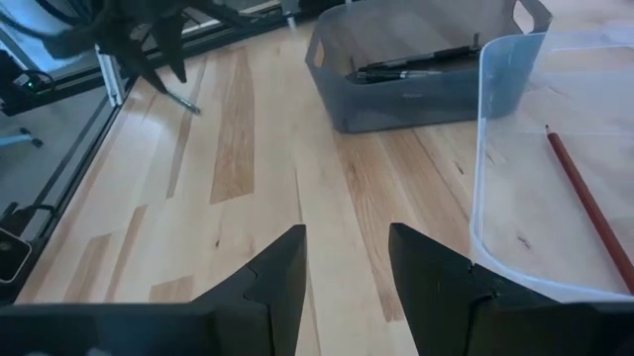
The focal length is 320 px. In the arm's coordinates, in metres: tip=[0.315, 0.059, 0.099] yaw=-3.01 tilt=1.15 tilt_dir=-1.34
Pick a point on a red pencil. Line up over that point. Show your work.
Red pencil: pixel (584, 202)
Going straight down, the gripper lands at: (379, 346)
Gap right in the picture ≈ 0.152 m
Gap up in the picture ≈ 0.079 m
Picture right, in the arm's axes = (cos(yaw), sin(yaw)) = (cos(-3.01), sin(-3.01)) = (-0.991, -0.131)
Picture up, in the arm's axes = (-sin(yaw), cos(yaw)) = (0.131, -0.991)
Move = gap right × picture right + gap up × picture up = 0.152 × (-0.991, -0.131) + 0.079 × (0.131, -0.991) = (-0.140, -0.098) m
Goal = tip + move = (0.315, 0.059) + (-0.140, -0.098) = (0.175, -0.039) m
Distance to move = √((-0.140)² + (-0.098)²) = 0.171 m
Already lined up (within 0.02 m)? 0.171 ≥ 0.02, so no
